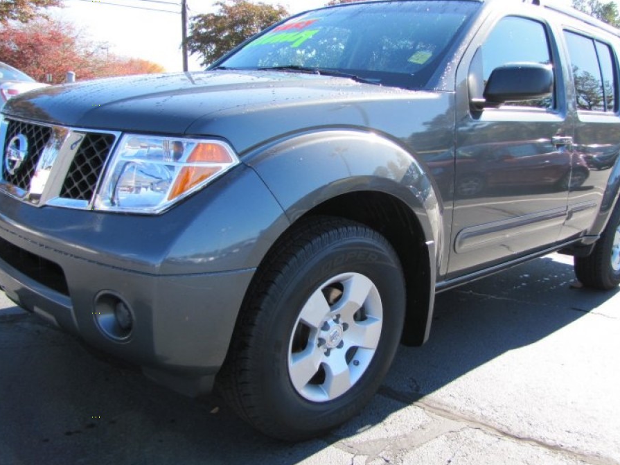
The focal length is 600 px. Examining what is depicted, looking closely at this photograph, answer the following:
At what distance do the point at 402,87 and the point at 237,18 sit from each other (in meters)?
22.8

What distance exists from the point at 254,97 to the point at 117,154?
0.55m

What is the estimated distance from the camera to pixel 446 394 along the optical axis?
117 inches

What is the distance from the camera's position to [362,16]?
136 inches

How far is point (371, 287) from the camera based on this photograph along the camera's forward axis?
2474 millimetres

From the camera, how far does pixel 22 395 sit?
266 centimetres

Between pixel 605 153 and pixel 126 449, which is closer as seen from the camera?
pixel 126 449

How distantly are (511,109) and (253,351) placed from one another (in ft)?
6.40

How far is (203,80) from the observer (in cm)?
272

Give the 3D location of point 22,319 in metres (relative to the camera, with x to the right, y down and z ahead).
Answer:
(-1.65, 0.50, 3.44)

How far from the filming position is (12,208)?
2303mm

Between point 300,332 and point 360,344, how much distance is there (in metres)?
0.32

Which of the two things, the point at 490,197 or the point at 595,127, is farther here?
the point at 595,127

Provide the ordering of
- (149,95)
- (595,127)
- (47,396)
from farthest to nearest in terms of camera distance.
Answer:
(595,127), (47,396), (149,95)

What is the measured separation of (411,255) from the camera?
2.75 m

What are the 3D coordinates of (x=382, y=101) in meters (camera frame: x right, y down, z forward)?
(0.30, -0.54, 2.50)

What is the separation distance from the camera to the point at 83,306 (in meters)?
2.01

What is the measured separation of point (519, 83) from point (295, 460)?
6.42 ft

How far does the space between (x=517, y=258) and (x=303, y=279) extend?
185 cm

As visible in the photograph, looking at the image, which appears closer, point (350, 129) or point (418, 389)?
point (350, 129)

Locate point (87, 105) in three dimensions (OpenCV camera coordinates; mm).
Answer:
(-817, -466, 2210)

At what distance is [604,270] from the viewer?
4612 mm

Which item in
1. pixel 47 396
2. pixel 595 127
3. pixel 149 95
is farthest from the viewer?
pixel 595 127
